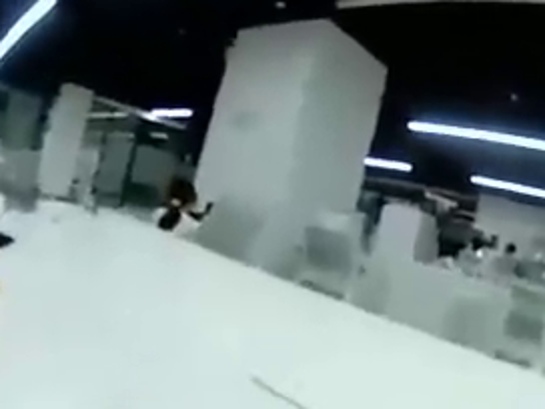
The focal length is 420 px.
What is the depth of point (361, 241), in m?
2.910
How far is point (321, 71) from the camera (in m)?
3.222
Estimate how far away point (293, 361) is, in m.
0.601
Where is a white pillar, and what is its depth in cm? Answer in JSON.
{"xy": [299, 99], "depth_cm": 311.8}
